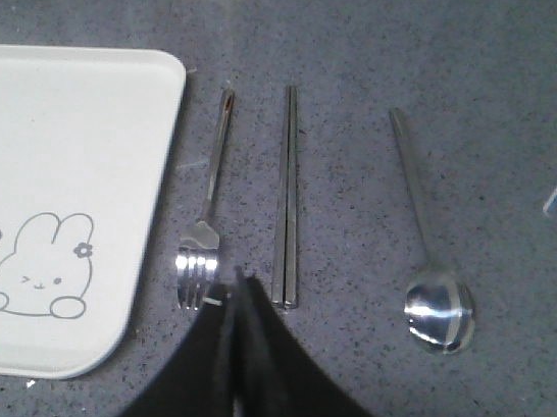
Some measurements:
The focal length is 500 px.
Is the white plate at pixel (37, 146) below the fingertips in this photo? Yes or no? No
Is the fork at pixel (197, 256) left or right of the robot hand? Left
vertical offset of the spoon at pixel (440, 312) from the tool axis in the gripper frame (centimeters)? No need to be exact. Down 9 centimeters
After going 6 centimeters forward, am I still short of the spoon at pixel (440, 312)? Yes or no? Yes
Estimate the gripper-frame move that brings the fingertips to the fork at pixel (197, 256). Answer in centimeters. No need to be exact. Left 2 centimeters; down 8 centimeters; forward 17 centimeters
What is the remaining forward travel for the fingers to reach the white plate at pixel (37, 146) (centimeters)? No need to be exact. 25 centimeters
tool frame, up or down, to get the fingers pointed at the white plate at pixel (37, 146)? Down
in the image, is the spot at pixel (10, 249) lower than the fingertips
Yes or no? No
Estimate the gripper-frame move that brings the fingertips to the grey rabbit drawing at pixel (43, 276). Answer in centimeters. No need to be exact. Left 11 centimeters; down 9 centimeters; forward 16 centimeters
